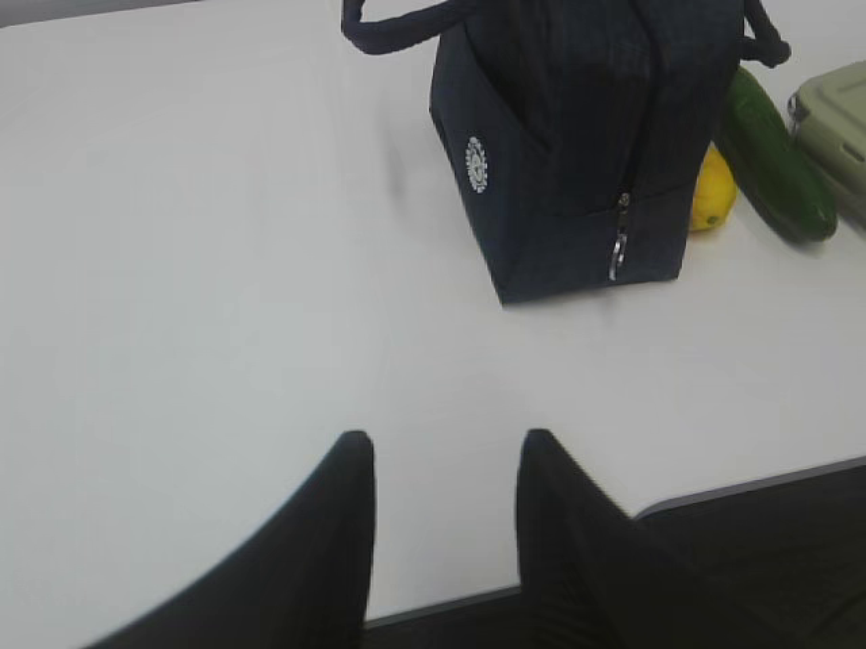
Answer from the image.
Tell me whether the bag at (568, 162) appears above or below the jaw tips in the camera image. above
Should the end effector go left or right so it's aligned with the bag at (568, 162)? right
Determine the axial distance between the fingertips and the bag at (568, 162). 25.2 cm
